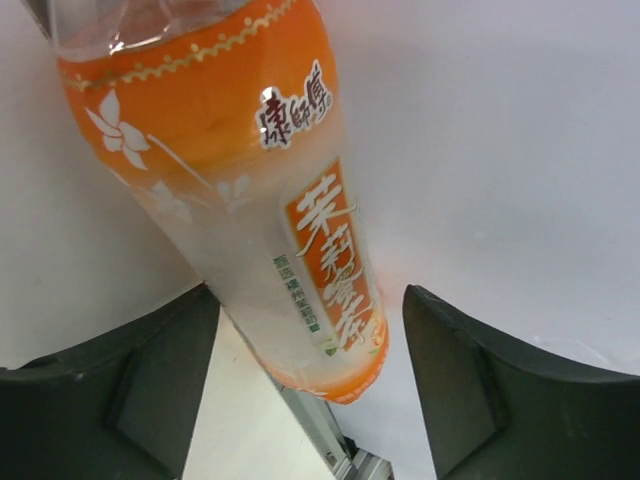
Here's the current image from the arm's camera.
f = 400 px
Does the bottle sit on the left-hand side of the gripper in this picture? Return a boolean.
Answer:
true
